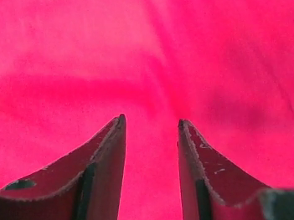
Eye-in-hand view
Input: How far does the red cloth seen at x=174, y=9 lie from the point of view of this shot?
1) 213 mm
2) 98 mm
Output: 1)
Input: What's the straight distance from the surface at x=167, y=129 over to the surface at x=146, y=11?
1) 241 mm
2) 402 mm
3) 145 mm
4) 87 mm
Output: 4)
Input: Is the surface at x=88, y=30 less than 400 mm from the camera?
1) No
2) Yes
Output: 2)
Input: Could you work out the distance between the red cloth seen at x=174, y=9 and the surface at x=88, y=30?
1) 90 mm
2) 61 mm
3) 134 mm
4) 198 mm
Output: 2)
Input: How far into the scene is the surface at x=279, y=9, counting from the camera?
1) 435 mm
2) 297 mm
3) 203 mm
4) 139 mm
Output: 3)
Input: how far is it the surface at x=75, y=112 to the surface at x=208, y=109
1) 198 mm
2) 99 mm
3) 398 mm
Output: 2)
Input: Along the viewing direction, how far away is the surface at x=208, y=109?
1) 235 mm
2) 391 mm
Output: 1)
